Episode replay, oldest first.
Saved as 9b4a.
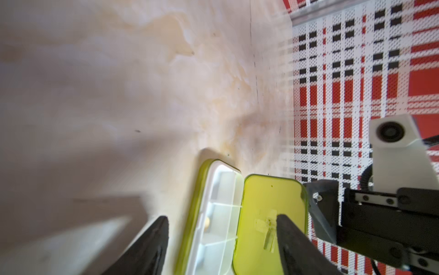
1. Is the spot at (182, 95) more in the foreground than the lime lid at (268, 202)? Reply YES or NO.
YES
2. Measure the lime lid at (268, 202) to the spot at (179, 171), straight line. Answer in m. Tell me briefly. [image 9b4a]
Roughly 0.108 metres in a straight line.
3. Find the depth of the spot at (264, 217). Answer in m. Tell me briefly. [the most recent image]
Somewhere near 0.168 metres.
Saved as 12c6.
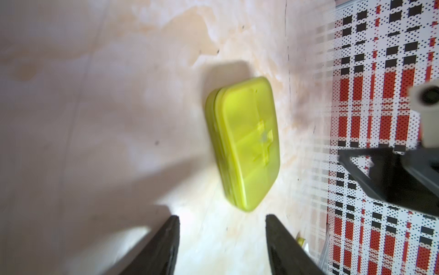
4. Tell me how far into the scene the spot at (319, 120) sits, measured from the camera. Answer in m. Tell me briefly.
Roughly 0.372 metres from the viewpoint.
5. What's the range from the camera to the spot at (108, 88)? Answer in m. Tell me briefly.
0.069 metres from the camera.
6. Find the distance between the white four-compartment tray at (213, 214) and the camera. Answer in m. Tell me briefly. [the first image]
Close to 0.153 metres.
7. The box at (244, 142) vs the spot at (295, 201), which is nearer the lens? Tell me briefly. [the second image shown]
The nearer one is the box at (244, 142).
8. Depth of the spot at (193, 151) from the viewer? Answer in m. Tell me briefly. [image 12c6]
I'd estimate 0.106 metres.
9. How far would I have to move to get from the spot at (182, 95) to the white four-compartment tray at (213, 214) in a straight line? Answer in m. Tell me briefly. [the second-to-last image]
They're about 0.110 metres apart.
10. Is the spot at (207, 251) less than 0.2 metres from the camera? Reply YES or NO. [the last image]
YES
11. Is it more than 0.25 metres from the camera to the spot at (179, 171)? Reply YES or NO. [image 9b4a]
NO
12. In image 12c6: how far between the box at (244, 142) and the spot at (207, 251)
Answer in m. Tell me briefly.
~0.085 metres
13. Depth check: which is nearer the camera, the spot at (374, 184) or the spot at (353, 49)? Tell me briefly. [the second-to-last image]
the spot at (374, 184)
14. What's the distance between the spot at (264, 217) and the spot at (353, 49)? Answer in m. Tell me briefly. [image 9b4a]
It's about 0.613 metres.
